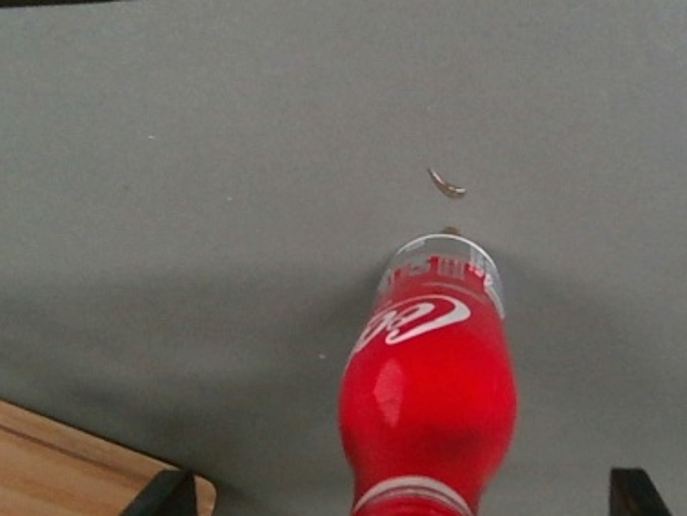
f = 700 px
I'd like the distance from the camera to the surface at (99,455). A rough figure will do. 0.33 meters
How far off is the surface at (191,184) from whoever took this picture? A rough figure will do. 0.31 meters
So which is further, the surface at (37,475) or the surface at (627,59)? the surface at (37,475)
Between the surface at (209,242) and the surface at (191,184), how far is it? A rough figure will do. 0.03 meters
